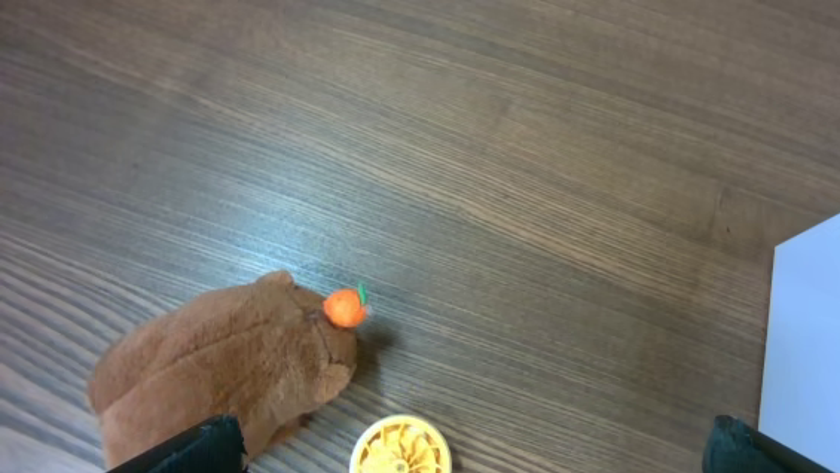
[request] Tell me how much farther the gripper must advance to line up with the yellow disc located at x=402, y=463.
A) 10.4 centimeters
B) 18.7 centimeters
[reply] A)
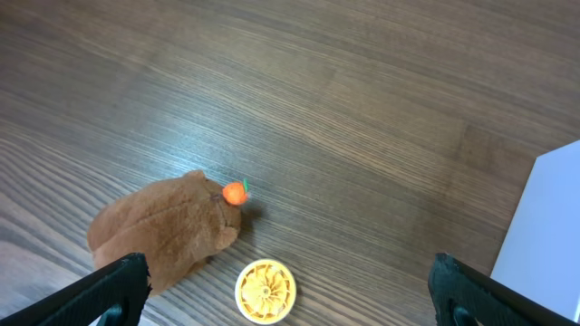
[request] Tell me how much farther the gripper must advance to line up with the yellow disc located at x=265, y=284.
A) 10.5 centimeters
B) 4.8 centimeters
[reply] A)
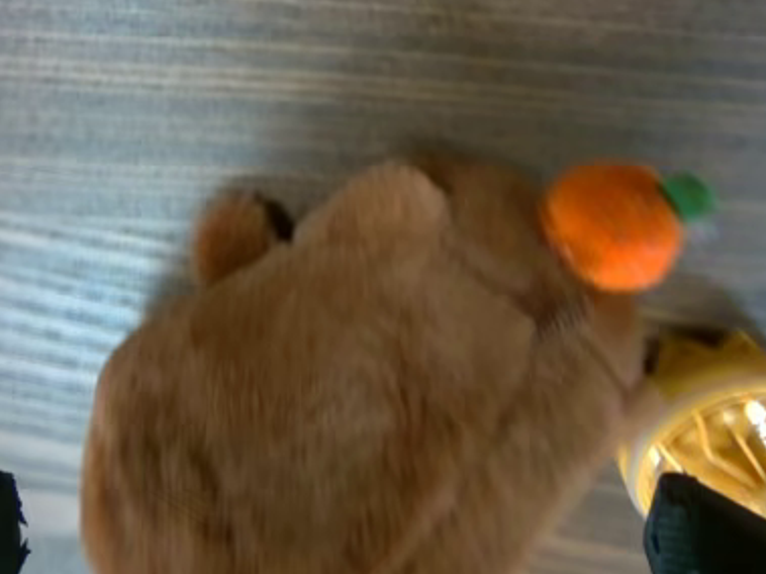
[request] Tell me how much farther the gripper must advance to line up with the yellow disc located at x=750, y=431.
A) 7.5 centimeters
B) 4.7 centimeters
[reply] B)
